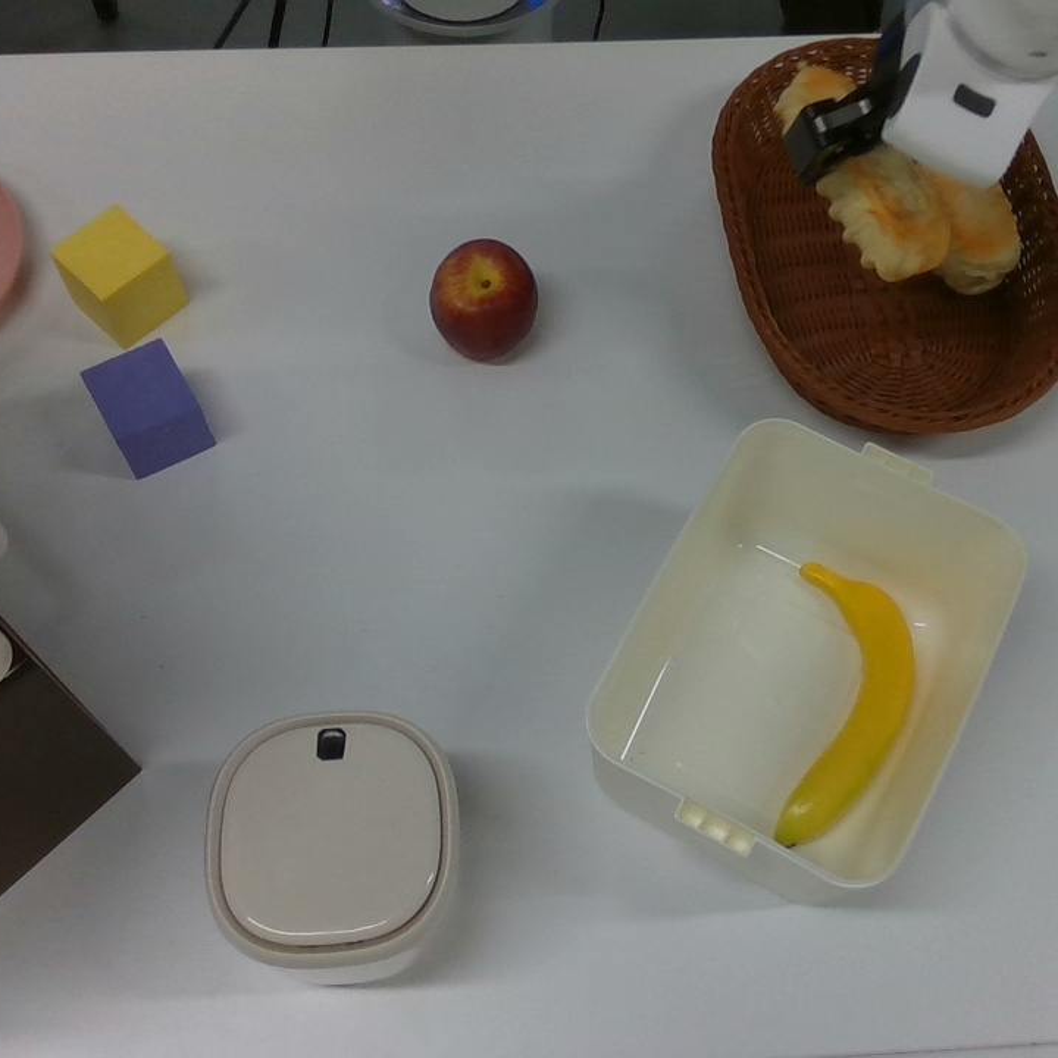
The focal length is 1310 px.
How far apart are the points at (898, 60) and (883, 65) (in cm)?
1.4
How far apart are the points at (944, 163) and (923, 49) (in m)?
0.057
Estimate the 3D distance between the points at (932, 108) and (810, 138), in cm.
12.5
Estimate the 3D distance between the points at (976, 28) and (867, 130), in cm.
13.6
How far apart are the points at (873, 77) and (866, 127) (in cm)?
3.0
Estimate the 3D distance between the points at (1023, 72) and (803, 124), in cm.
15.2
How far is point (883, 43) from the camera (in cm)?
72.7
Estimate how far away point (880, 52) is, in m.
0.731
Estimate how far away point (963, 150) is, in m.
0.657
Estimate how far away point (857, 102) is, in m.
0.759
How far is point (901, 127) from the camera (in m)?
0.655
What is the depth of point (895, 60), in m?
0.712
